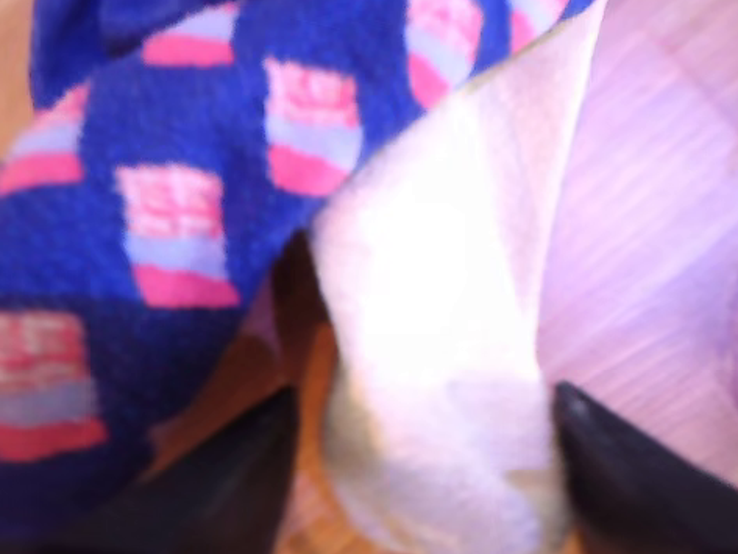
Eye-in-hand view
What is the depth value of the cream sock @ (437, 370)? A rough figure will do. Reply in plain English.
Roughly 10 cm.
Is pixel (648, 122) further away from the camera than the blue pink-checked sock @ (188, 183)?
yes
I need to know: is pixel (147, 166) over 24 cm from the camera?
no
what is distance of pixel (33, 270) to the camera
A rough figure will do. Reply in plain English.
Approximately 10 cm.
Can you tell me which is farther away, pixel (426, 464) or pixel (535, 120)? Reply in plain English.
That's pixel (535, 120).
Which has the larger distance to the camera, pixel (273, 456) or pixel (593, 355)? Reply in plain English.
Pixel (593, 355) is the more distant one.
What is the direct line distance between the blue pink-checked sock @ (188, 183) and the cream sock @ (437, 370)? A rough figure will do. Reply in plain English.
5 cm
